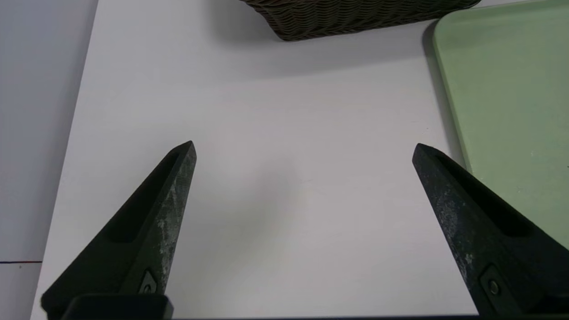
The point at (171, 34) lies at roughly 38.1 centimeters from the camera.
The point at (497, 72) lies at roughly 29.9 centimeters from the camera.
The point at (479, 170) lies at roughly 26.8 centimeters from the camera.
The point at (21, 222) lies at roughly 29.3 centimeters from the camera.
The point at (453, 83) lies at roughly 30.0 centimeters from the camera.
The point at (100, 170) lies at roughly 32.5 centimeters from the camera.
